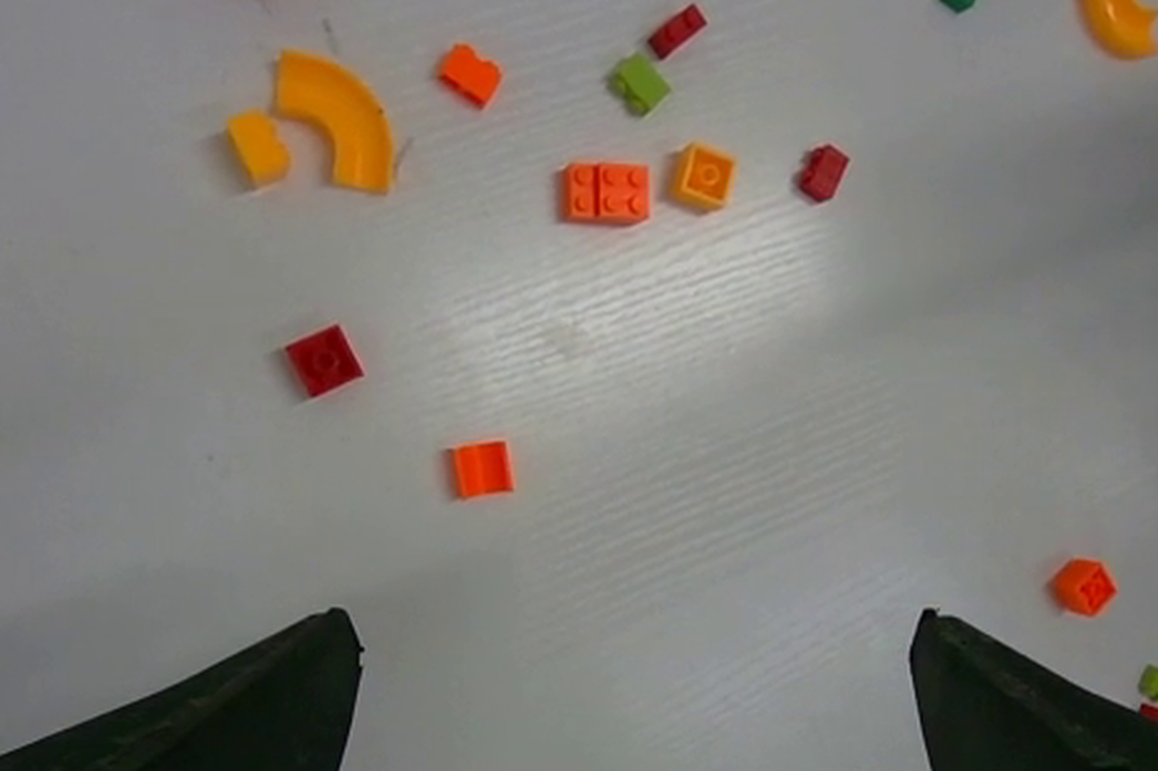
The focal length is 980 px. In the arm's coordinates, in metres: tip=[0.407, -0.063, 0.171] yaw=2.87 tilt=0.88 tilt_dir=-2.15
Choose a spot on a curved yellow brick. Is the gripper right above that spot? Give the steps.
Curved yellow brick: pixel (321, 92)
Spot straight below the gripper: (474, 554)
Error right in the image ≈ -0.041 m
Error up in the image ≈ 0.132 m
Image right, in the arm's axes = (cos(yaw), sin(yaw)) = (cos(2.87), sin(2.87)) = (-0.963, 0.268)
Image up, in the arm's axes = (-sin(yaw), cos(yaw)) = (-0.268, -0.963)
Move = error right × image right + error up × image up = -0.041 × (-0.963, 0.268) + 0.132 × (-0.268, -0.963) = (0.004, -0.138) m
Target = tip + move = (0.407, -0.063) + (0.004, -0.138) = (0.411, -0.201) m
Length of the move = √(0.004² + (-0.138)²) = 0.138 m
Lined up (within 0.02 m)? 0.138 ≥ 0.02, so no
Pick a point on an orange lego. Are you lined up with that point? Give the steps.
Orange lego: pixel (1079, 588)
Spot straight below the gripper: (474, 554)
Error right in the image ≈ 0.233 m
Error up in the image ≈ -0.022 m
Image right, in the arm's axes = (cos(yaw), sin(yaw)) = (cos(2.87), sin(2.87)) = (-0.963, 0.268)
Image up, in the arm's axes = (-sin(yaw), cos(yaw)) = (-0.268, -0.963)
Move = error right × image right + error up × image up = 0.233 × (-0.963, 0.268) + (-0.022) × (-0.268, -0.963) = (-0.218, 0.084) m
Target = tip + move = (0.407, -0.063) + (-0.218, 0.084) = (0.189, 0.021) m
Length of the move = √((-0.218)² + 0.084²) = 0.234 m
Lined up (within 0.02 m)? 0.234 ≥ 0.02, so no
